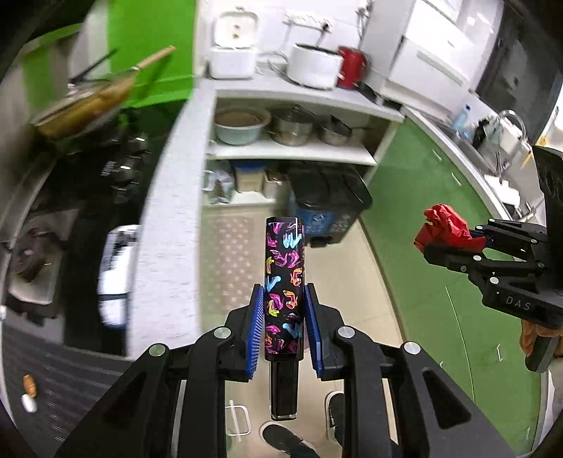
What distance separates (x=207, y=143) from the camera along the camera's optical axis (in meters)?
0.424

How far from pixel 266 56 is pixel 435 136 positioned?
2.915ft

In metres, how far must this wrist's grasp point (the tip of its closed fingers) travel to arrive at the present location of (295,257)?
0.028

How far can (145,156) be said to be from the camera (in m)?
0.367

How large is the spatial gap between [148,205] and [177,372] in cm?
32.0

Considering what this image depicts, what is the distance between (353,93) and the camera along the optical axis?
2.874ft

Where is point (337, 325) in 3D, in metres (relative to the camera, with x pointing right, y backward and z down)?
(0.023, -0.084, 0.037)

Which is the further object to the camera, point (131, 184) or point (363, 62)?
point (363, 62)

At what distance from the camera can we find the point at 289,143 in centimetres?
106.8

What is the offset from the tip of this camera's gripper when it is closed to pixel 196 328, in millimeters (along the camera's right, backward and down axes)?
(-101, -90, 70)

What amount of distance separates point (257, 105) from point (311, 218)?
71.1cm

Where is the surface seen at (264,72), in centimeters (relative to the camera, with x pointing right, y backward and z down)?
(-9.2, -83.1, -80.9)

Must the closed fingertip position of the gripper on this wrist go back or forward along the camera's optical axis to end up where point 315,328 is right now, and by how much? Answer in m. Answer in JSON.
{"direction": "back", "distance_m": 0.048}

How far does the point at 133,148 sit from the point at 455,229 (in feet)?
1.747

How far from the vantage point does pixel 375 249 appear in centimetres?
128.0

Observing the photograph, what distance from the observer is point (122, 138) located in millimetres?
395

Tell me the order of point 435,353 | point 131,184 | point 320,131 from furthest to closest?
point 320,131
point 435,353
point 131,184

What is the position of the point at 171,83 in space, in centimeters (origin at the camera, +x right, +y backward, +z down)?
(-41.8, -57.3, -57.6)

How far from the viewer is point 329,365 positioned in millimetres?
63

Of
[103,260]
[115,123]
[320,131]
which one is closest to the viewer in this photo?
[103,260]

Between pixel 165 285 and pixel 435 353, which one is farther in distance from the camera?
pixel 435 353

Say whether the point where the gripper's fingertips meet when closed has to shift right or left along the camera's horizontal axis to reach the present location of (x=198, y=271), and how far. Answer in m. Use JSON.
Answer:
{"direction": "left", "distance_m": 0.111}

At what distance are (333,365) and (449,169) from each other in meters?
0.943

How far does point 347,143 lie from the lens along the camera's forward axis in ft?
3.967

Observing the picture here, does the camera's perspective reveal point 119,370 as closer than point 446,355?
Yes

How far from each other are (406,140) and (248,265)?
41.47 inches

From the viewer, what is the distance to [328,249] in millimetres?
1275
